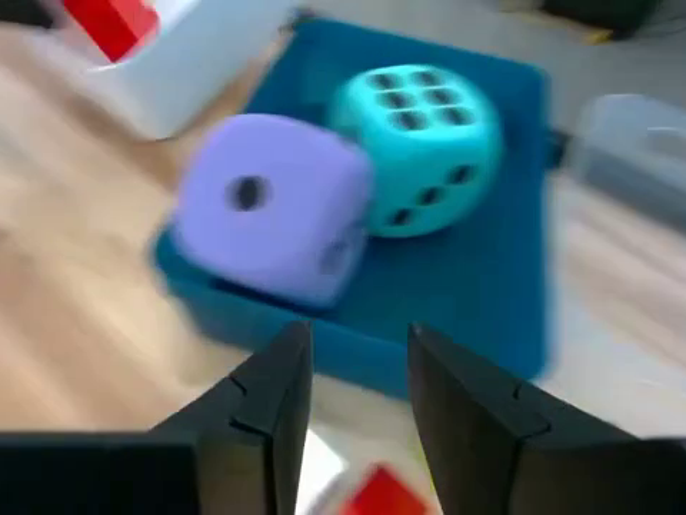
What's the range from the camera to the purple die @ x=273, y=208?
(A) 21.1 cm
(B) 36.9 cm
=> (A) 21.1 cm
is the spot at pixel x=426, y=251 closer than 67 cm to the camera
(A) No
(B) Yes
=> (B) Yes
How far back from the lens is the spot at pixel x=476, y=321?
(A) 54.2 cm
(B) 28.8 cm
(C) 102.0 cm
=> (B) 28.8 cm
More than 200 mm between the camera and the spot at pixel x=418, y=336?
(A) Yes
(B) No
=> (B) No
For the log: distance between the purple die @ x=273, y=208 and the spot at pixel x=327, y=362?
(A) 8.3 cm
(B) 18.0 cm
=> (A) 8.3 cm
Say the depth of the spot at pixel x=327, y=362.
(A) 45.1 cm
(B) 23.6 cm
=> (B) 23.6 cm
